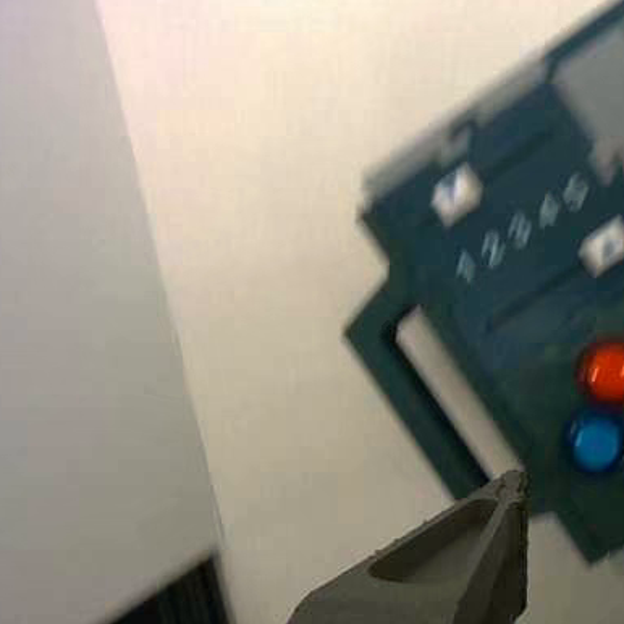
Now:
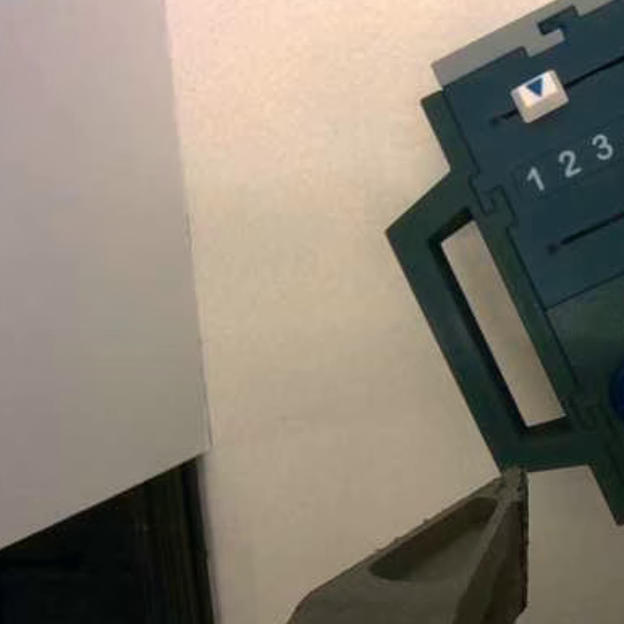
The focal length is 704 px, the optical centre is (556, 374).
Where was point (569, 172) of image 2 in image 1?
[494, 255]
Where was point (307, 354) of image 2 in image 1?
[299, 444]
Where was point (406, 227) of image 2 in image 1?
[361, 322]
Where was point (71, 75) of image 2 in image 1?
[56, 237]
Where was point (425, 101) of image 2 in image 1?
[359, 215]
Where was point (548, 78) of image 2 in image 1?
[463, 176]
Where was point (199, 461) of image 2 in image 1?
[216, 559]
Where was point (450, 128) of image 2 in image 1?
[387, 230]
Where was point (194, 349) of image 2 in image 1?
[197, 455]
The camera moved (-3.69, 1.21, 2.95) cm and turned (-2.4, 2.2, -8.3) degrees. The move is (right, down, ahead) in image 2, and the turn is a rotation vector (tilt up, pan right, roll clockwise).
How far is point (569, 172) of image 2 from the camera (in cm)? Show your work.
Match in image 1: (494, 255)
Lens distortion: small
Without the rotation = (494, 255) rotated by (2.4, -2.2, 8.3) degrees = (486, 214)
Parallax in x = 486 - 569 = -83 px
Pixels from centre = 486 - 556 = -70 px
Depth = (focal length * move right - pixels from centre * move ahead) / parallax = (704 * (-3.69) - (-70) * 2.95) / (-83) = (-2597.76 - (-206.5)) / (-83) = -2391.26 / (-83) = 28.8 cm
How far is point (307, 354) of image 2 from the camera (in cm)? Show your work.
Match in image 1: (299, 444)
Lens distortion: small
Without the rotation = (299, 444) rotated by (2.4, -2.2, 8.3) degrees = (263, 375)
Parallax in x = 263 - 307 = -44 px
Pixels from centre = 263 - 556 = -293 px
Depth = (focal length * move right - pixels from centre * move ahead) / parallax = (704 * (-3.69) - (-293) * 2.95) / (-44) = (-2597.76 - (-864.35)) / (-44) = -1733.41 / (-44) = 39.4 cm
